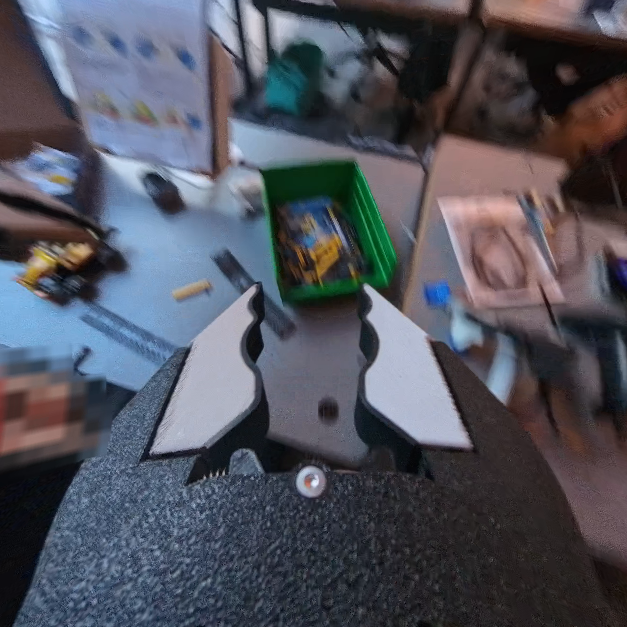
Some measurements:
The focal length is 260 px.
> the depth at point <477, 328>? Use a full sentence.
From the viewpoint of this photo, point <477, 328> is 0.4 meters away.
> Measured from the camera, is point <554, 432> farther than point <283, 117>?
no
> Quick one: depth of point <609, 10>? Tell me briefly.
The camera sees point <609, 10> at a depth of 1.1 meters.
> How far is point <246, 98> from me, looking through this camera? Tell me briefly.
Judging by eye, point <246, 98> is 2.0 meters from the camera.
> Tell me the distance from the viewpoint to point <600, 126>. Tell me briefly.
The photo places point <600, 126> at a depth of 2.0 meters.
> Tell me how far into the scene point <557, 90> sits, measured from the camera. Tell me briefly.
The camera sees point <557, 90> at a depth of 1.6 meters.
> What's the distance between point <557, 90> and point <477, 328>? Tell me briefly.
The distance of point <557, 90> from point <477, 328> is about 2.2 meters.
